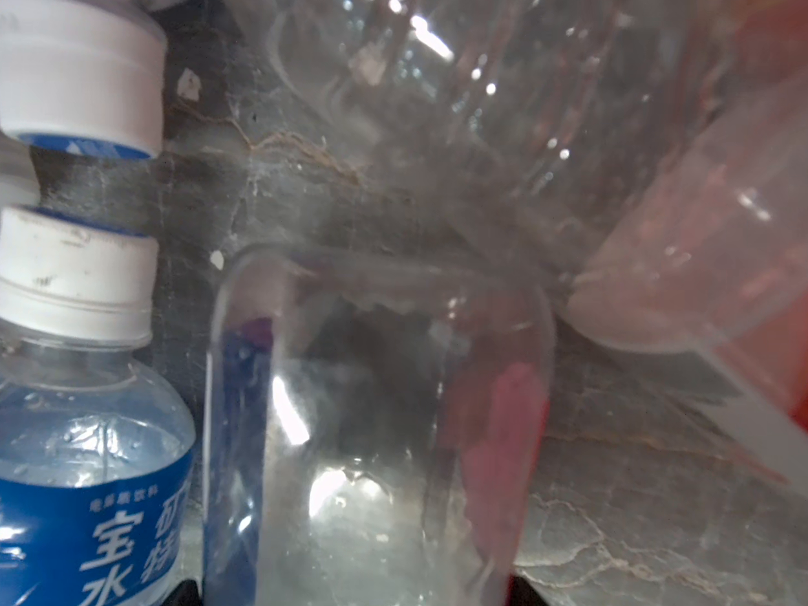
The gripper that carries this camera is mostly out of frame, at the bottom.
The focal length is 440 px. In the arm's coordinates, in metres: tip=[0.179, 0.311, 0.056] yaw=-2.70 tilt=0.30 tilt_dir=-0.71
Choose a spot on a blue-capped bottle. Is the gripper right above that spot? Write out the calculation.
Blue-capped bottle: at (28, 457)
Where the gripper would land: (359, 495)
Gap right in the image: about -0.056 m
Gap up in the image: about 0.035 m
Image right, in the arm's axes = (cos(yaw), sin(yaw)) = (cos(-2.70), sin(-2.70)) = (-0.904, -0.427)
Image up, in the arm's axes = (-sin(yaw), cos(yaw)) = (0.427, -0.904)
Move = gap right * image right + gap up * image up = -0.056 * (-0.904, -0.427) + 0.035 * (0.427, -0.904) = (0.066, -0.008) m
Target = tip + move = (0.179, 0.311) + (0.066, -0.008) = (0.245, 0.303) m
Distance to move = sqrt(0.066^2 + (-0.008)^2) = 0.066 m
Lined up (within 0.02 m)? 0.066 >= 0.02, so no
